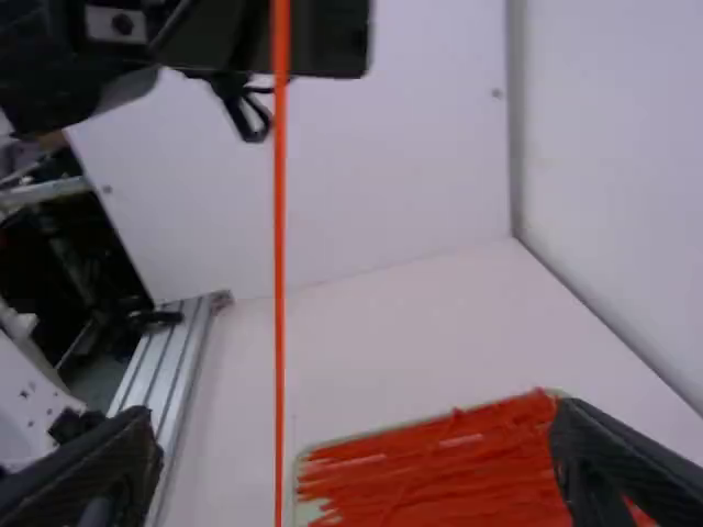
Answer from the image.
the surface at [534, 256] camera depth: 34.9 inches.
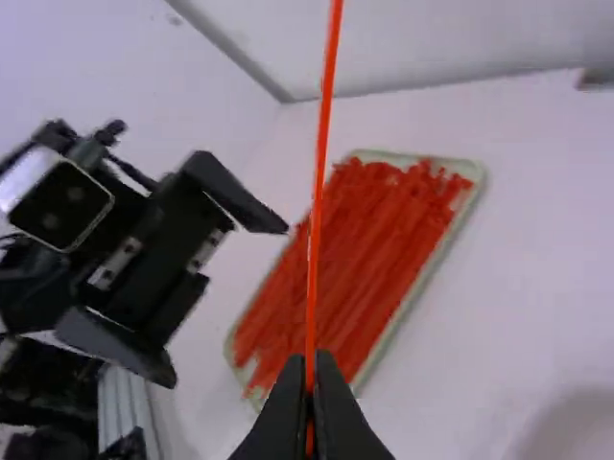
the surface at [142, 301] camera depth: 9.7 inches.
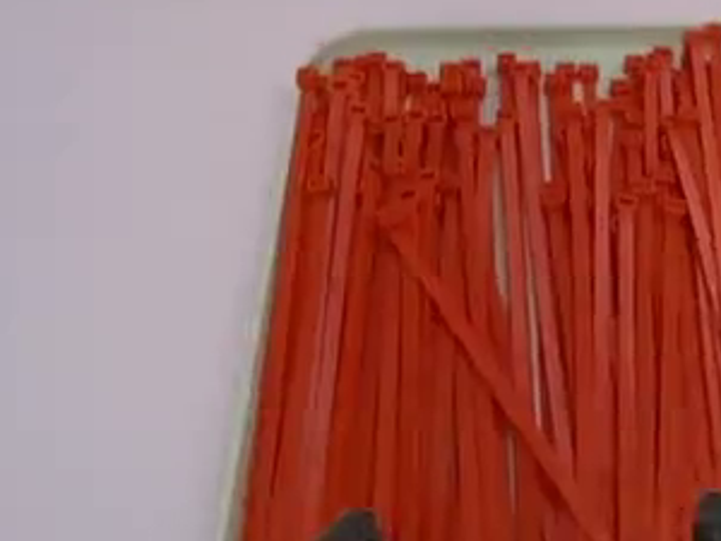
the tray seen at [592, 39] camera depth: 16.6 inches.
